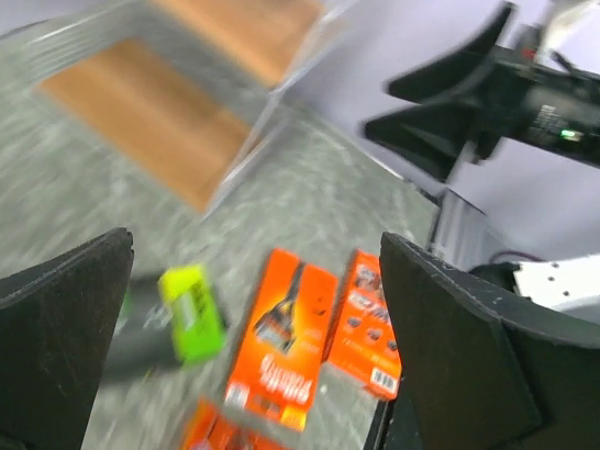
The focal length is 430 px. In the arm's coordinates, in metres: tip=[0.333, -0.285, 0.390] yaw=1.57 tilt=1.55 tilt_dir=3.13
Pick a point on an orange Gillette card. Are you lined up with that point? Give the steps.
Orange Gillette card: pixel (209, 430)
Going straight down, the gripper lands at: (128, 422)
Error right in the image ≈ 0.076 m
Error up in the image ≈ -0.006 m
Image right, in the arm's axes = (cos(yaw), sin(yaw)) = (cos(1.57), sin(1.57)) = (0.001, 1.000)
Image up, in the arm's axes = (-sin(yaw), cos(yaw)) = (-1.000, 0.001)
Move = error right × image right + error up × image up = 0.076 × (0.001, 1.000) + (-0.006) × (-1.000, 0.001) = (0.006, 0.076) m
New position = tip + move = (0.333, -0.285) + (0.006, 0.076) = (0.339, -0.209) m
Length of the move = √(0.006² + 0.076²) = 0.076 m
Lined up (within 0.02 m)? 0.076 ≥ 0.02, so no
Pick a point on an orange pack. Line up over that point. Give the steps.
Orange pack: pixel (271, 383)
Going straight down, the gripper lands at: (128, 422)
Error right in the image ≈ 0.145 m
Error up in the image ≈ 0.047 m
Image right, in the arm's axes = (cos(yaw), sin(yaw)) = (cos(1.57), sin(1.57)) = (0.001, 1.000)
Image up, in the arm's axes = (-sin(yaw), cos(yaw)) = (-1.000, 0.001)
Move = error right × image right + error up × image up = 0.145 × (0.001, 1.000) + 0.047 × (-1.000, 0.001) = (-0.047, 0.145) m
New position = tip + move = (0.333, -0.285) + (-0.047, 0.145) = (0.286, -0.140) m
Length of the move = √((-0.047)² + 0.145²) = 0.152 m
Lined up before the move (within 0.02 m)? 0.152 ≥ 0.02, so no
